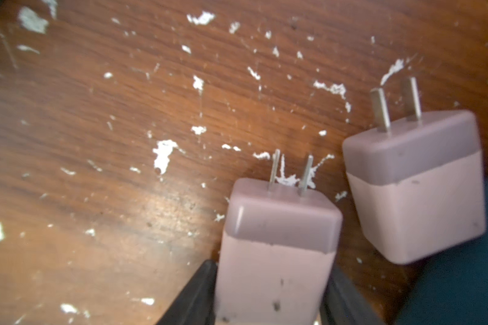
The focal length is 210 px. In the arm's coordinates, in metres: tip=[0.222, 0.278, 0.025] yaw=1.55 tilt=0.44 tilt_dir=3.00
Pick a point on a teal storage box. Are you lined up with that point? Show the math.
Teal storage box: at (481, 256)
Going straight down, the gripper lands at: (261, 272)
Gap right in the image: about 0.081 m
Gap up in the image: about 0.017 m
Image right, in the arm's axes = (cos(yaw), sin(yaw)) = (cos(1.55), sin(1.55)) = (0.021, 1.000)
Image up, in the arm's axes = (-sin(yaw), cos(yaw)) = (-1.000, 0.021)
Move = gap right * image right + gap up * image up = 0.081 * (0.021, 1.000) + 0.017 * (-1.000, 0.021) = (-0.015, 0.081) m
New position = tip + move = (0.222, 0.278) + (-0.015, 0.081) = (0.207, 0.359) m
Length of the move = sqrt((-0.015)^2 + 0.081^2) = 0.082 m
Lined up (within 0.02 m)? 0.082 >= 0.02, so no
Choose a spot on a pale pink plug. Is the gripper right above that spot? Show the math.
Pale pink plug: at (278, 256)
Going straight down, the gripper lands at: (261, 272)
Gap right in the image: about 0.005 m
Gap up in the image: about 0.016 m
Image right, in the arm's axes = (cos(yaw), sin(yaw)) = (cos(1.55), sin(1.55)) = (0.021, 1.000)
Image up, in the arm's axes = (-sin(yaw), cos(yaw)) = (-1.000, 0.021)
Move = gap right * image right + gap up * image up = 0.005 * (0.021, 1.000) + 0.016 * (-1.000, 0.021) = (-0.016, 0.005) m
New position = tip + move = (0.222, 0.278) + (-0.016, 0.005) = (0.206, 0.283) m
Length of the move = sqrt((-0.016)^2 + 0.005^2) = 0.017 m
Lined up (within 0.02 m)? 0.017 < 0.02, so yes
